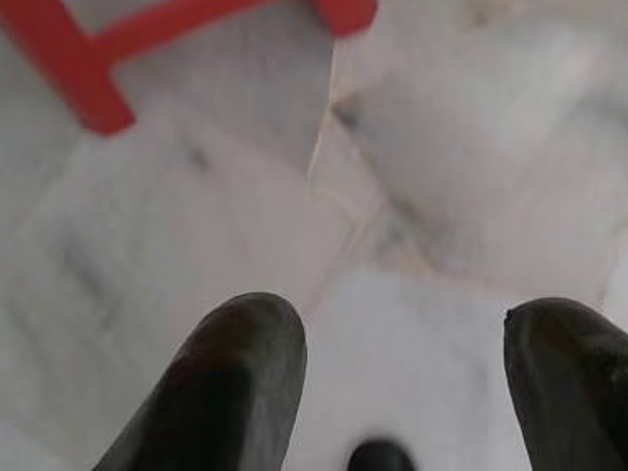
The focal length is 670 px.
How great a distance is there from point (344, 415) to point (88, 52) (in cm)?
39.9

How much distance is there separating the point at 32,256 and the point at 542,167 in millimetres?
522

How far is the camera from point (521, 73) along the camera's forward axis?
654mm

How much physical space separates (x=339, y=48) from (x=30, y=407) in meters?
0.473

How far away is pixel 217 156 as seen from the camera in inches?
27.29

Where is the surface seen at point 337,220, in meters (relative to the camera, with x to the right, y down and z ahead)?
(0.024, -0.014, 0.654)

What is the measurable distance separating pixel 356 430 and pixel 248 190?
257 millimetres

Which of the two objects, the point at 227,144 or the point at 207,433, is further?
the point at 227,144

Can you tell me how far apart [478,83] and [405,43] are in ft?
0.282

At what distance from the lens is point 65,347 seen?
680mm

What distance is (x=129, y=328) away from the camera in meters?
0.670

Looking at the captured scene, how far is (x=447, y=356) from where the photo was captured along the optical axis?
608 millimetres

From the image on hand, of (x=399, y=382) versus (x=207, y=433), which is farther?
(x=399, y=382)

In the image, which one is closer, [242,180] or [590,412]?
[590,412]

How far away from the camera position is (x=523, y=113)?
644mm

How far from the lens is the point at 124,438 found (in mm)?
65

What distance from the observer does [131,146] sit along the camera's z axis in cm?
71.8

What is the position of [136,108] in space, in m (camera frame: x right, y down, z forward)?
(-0.185, -0.133, 0.729)

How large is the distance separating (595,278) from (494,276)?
9.4cm

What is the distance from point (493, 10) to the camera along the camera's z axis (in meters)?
0.674

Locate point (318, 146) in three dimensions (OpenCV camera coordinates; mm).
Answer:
(5, -89, 675)
